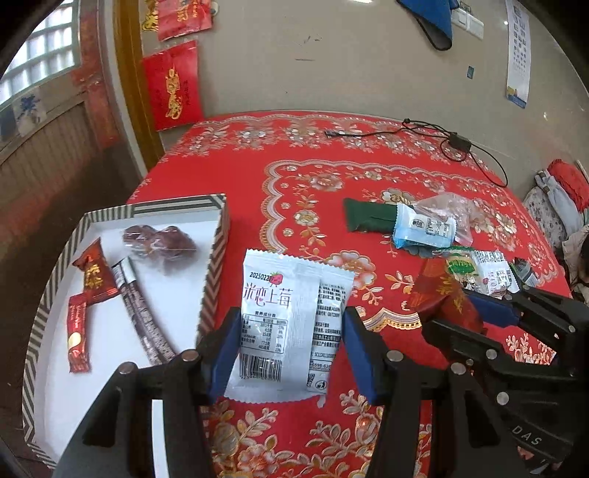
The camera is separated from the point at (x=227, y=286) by 201mm.
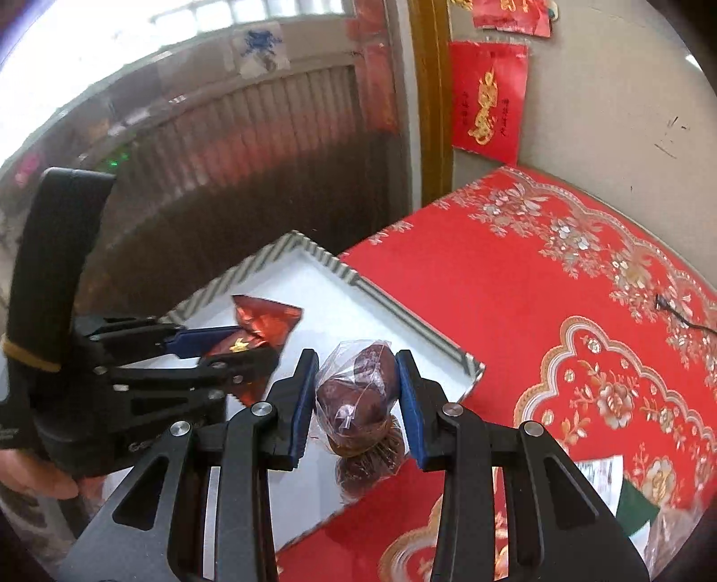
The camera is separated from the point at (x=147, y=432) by 64mm.
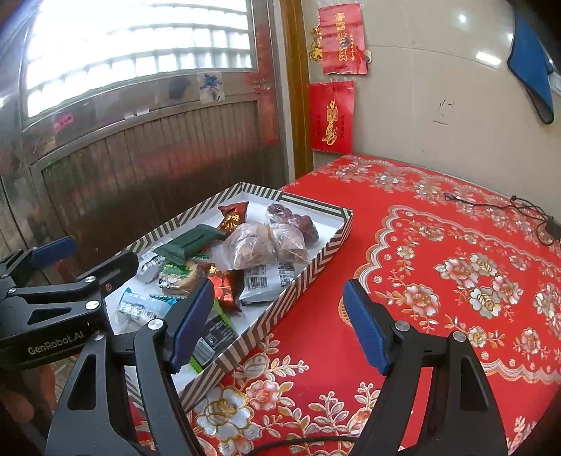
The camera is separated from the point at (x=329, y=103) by 645mm.
